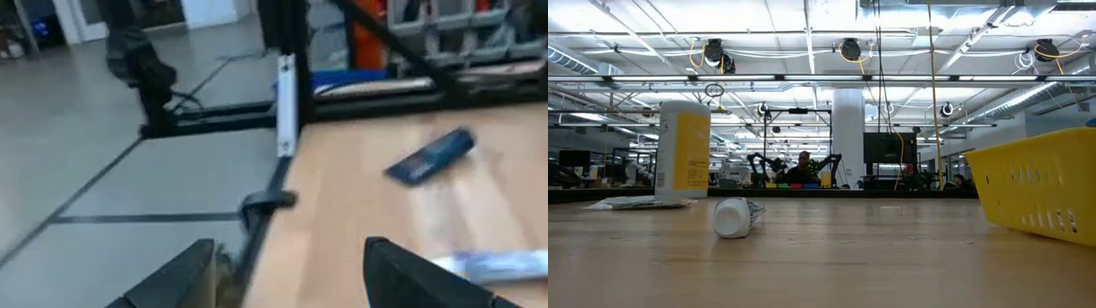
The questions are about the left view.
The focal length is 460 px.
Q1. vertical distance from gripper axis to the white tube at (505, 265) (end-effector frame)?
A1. Aligning the fingers with the white tube at (505, 265), as seen in the wrist camera, takes a vertical move of 4.7 inches down.

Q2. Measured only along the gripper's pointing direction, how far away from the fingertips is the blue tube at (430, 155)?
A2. Depth-wise, along the approach, the blue tube at (430, 155) lies in front of the fingers by 15.2 inches.

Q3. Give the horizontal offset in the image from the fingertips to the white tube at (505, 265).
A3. In the left-right direction, the white tube at (505, 265) is displaced from the claw by 7.0 inches right.

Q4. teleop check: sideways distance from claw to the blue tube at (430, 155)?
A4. The left/right gap between the gripper fingers and the blue tube at (430, 155) measures 7.7 inches right.

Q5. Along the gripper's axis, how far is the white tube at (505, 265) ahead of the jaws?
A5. Along where the gripper points, the separation between its tips and the white tube at (505, 265) is 7.5 inches.

